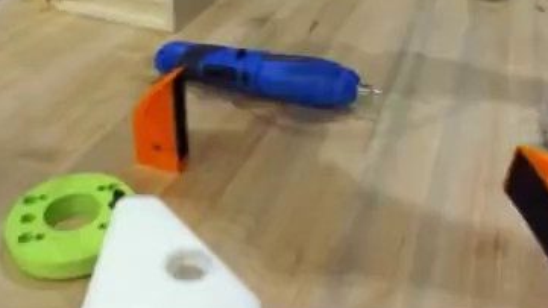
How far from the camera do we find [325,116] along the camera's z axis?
1.717ft

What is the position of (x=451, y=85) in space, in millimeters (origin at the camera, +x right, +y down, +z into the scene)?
(186, -72, 582)

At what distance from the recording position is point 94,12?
27.16 inches

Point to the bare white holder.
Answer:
[155,275]

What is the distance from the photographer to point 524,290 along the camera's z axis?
0.367 metres

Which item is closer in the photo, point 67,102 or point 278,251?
point 278,251

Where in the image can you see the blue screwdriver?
[261,78]

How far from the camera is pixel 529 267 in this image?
15.07 inches

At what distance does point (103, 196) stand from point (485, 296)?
0.861ft

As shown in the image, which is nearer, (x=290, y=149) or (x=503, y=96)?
(x=290, y=149)

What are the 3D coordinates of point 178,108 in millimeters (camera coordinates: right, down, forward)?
(-75, -36, 428)

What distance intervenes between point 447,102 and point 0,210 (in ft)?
1.352

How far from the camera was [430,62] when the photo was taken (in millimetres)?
622

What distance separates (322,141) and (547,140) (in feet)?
0.667

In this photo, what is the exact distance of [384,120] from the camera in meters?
0.523

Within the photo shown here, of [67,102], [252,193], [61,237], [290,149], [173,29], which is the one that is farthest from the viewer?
[173,29]

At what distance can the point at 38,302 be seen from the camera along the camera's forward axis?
0.342 metres

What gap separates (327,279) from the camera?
36.7 cm

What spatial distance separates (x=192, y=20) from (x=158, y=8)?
0.161ft
